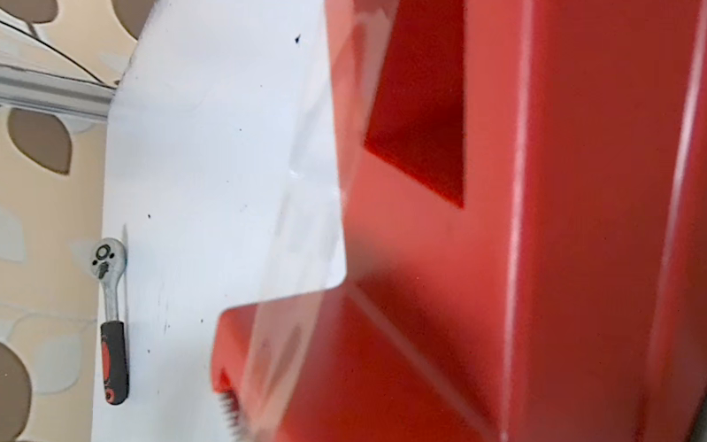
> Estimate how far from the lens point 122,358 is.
536 mm
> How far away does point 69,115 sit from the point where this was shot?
825 mm
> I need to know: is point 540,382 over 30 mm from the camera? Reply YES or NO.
YES
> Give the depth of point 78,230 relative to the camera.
801 mm
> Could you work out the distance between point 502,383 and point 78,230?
808 mm
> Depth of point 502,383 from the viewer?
73 mm
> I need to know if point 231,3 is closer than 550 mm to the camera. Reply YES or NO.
YES
